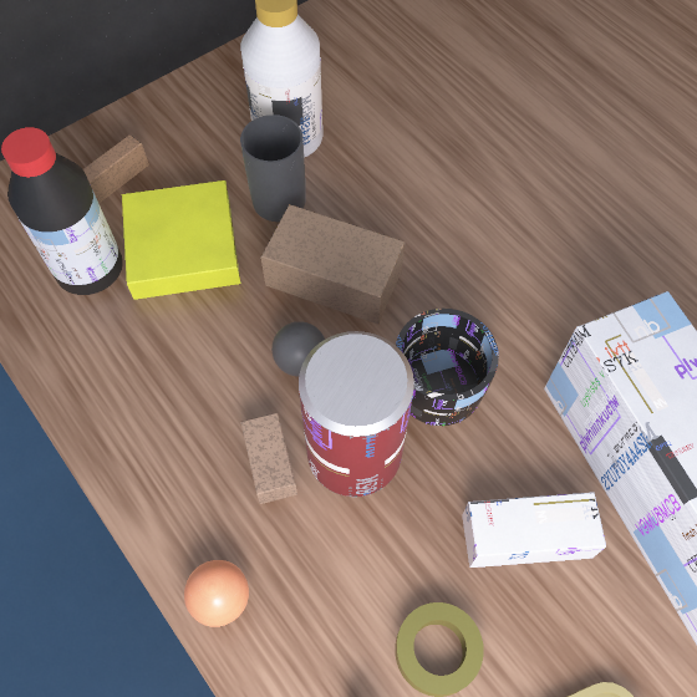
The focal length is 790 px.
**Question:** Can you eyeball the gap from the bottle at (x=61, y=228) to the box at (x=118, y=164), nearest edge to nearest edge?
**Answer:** roughly 2.7 centimeters

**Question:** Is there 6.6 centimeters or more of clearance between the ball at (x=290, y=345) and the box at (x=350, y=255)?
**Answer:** no

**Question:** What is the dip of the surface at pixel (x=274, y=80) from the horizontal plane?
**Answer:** roughly 90°

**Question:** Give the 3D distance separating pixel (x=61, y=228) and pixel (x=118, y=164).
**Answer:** roughly 12.4 centimeters

